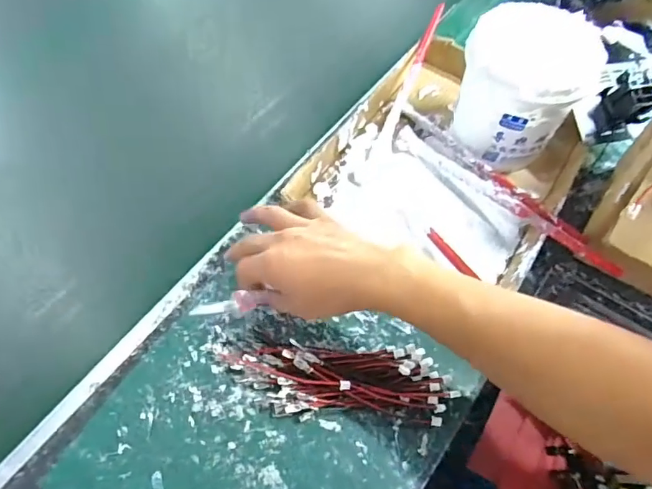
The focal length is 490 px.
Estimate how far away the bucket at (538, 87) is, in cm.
52.8
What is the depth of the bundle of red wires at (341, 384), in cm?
42.4
